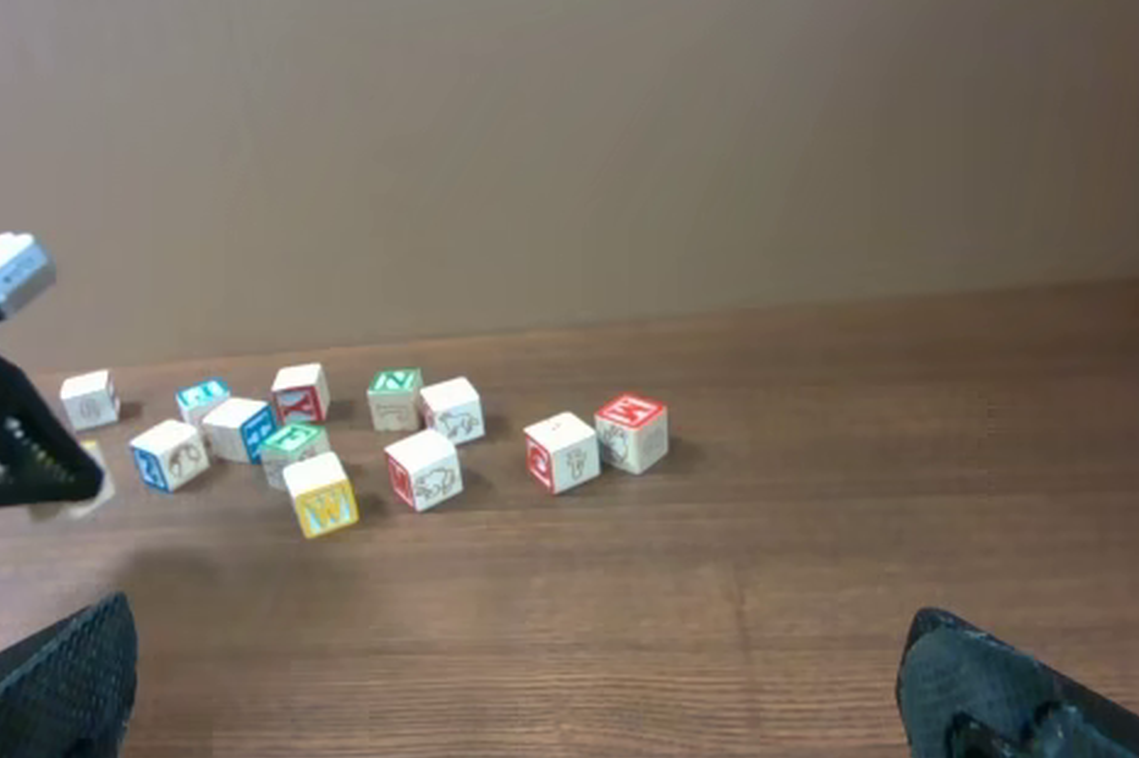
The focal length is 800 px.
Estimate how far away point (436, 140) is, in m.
0.58
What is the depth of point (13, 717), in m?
0.07
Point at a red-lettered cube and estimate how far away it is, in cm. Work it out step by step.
Pixel: (631, 419)
Endpoints: (633, 394), (633, 473)
Size in the image = 473 - 394 = 79 px
Physical size: about 4.5 cm
Depth = focal length * physical size / size in the image = 800 * 4.5 / 79 = 45.6 cm
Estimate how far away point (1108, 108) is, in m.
0.54
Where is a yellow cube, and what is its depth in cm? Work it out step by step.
Pixel: (316, 478)
Endpoints: (309, 458), (334, 529)
Size in the image = sqrt((334 - 309)^2 + (529 - 458)^2) = 75 px
Physical size: about 4.1 cm
Depth = focal length * physical size / size in the image = 800 * 4.1 / 75 = 43.7 cm
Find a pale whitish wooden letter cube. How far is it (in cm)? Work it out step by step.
Pixel: (560, 438)
Endpoints: (549, 418), (575, 484)
Size in the image = sqrt((575 - 549)^2 + (484 - 418)^2) = 71 px
Physical size: about 3.9 cm
Depth = focal length * physical size / size in the image = 800 * 3.9 / 71 = 43.9 cm
